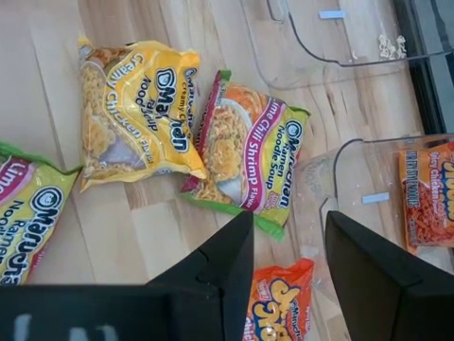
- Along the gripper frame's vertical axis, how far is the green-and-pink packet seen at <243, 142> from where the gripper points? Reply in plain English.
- In the gripper's own frame, the vertical correction needed to align with the green-and-pink packet seen at <243, 142> is 0.9 in down.
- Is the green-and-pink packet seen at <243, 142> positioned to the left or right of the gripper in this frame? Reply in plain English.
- The green-and-pink packet seen at <243, 142> lies to the gripper's left.
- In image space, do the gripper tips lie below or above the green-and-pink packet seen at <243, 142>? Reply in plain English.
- In the picture, the gripper tips are below the green-and-pink packet seen at <243, 142>.
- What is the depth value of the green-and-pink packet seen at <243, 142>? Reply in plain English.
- In camera coordinates, the green-and-pink packet seen at <243, 142> has a depth of 11.9 in.
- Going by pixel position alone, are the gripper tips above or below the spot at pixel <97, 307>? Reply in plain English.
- In the image, the gripper tips are above the spot at pixel <97, 307>.
